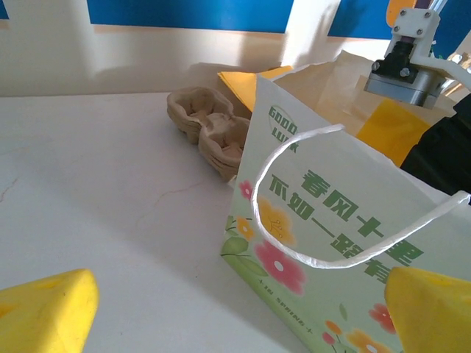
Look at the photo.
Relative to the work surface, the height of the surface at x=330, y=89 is 23 cm.
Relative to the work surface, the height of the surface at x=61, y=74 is 3 cm.
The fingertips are 26 cm off the work surface.
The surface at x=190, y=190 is 0 cm above the work surface.
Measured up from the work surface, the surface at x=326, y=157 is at 24 cm.
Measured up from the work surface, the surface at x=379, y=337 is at 12 cm.
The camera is 35 cm above the work surface.
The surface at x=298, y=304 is 6 cm above the work surface.
